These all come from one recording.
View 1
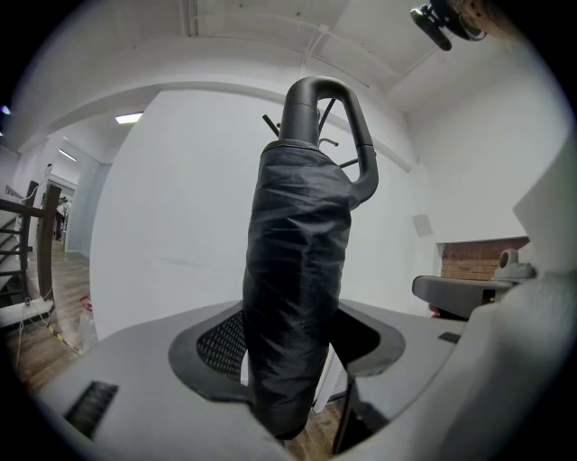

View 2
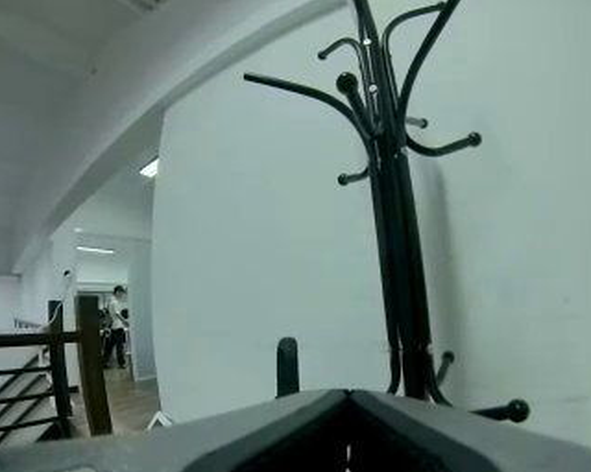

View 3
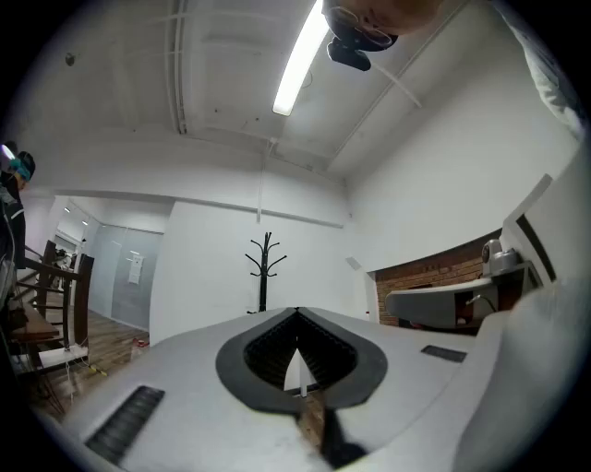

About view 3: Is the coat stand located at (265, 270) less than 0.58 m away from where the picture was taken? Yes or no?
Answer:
No.
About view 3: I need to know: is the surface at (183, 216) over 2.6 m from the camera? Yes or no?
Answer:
No.
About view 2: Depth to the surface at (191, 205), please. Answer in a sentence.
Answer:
I'd estimate 1.067 m.
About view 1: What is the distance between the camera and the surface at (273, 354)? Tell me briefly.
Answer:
Estimated at 0.067 m.
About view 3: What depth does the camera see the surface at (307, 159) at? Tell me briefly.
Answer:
2.390 m.
